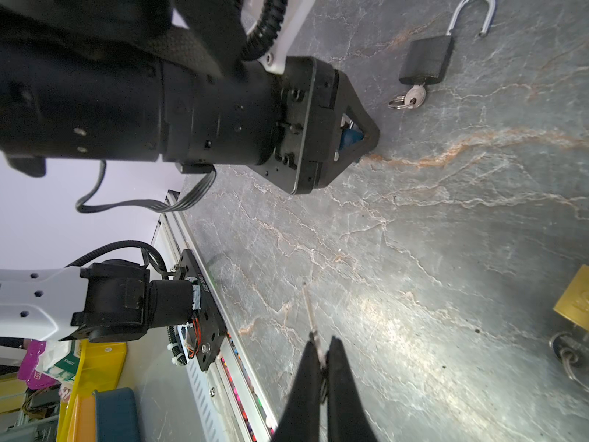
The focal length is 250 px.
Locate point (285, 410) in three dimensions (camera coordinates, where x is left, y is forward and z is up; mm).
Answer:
(2, 65, -45)

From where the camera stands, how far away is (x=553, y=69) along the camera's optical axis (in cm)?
12.2

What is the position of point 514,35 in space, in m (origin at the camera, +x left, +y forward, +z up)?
(-0.138, 0.138, 0.109)

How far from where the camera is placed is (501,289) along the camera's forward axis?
0.129 m

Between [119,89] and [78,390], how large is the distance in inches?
30.20

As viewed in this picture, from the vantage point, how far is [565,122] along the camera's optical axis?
11.6cm

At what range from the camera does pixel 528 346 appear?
117 mm

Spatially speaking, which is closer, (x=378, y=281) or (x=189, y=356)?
(x=378, y=281)

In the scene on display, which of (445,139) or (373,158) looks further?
(373,158)

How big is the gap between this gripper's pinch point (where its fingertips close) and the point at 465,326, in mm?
104

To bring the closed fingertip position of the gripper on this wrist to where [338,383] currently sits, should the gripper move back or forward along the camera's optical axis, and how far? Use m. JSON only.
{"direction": "back", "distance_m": 0.025}

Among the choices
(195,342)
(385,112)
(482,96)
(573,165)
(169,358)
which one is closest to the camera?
(573,165)

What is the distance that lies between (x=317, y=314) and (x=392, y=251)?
92 mm

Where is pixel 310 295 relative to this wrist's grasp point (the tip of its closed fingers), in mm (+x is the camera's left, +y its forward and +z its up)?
(-7, 144, -19)

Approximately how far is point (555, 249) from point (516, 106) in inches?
3.19

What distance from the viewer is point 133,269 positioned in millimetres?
348

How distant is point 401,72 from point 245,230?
253 millimetres

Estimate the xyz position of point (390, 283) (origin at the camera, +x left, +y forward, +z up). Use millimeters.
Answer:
(-72, 180, -44)

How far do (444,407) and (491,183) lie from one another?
0.427 feet

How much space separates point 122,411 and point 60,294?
0.367 m

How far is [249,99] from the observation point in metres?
0.132

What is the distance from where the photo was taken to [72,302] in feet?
0.967

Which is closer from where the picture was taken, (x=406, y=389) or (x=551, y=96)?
(x=551, y=96)

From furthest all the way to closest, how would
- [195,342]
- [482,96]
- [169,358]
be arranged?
[169,358] → [195,342] → [482,96]

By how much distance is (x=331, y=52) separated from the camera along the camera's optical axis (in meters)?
0.266

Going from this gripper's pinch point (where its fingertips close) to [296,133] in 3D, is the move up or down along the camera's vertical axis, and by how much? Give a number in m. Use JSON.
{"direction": "up", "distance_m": 0.092}

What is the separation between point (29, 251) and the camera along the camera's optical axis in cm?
58.4
